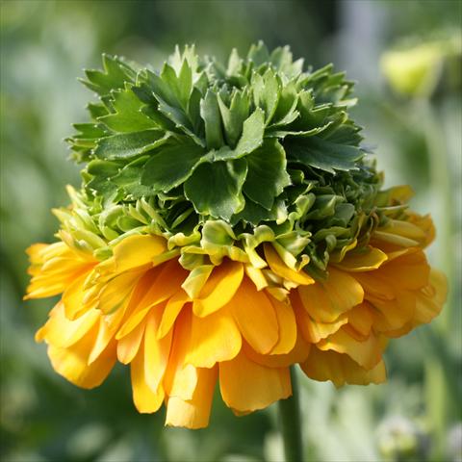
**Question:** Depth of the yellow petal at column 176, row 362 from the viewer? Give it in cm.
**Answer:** About 23.3 cm.

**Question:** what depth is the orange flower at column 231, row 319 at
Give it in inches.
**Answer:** About 9.1 in.

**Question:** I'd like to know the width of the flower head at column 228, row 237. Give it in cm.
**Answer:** About 7.5 cm.

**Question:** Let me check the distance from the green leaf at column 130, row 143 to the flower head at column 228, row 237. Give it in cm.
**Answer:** About 2.6 cm.

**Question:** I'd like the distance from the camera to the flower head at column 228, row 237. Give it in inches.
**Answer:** About 9.2 in.

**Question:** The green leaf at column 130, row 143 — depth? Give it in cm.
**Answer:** About 23.7 cm.

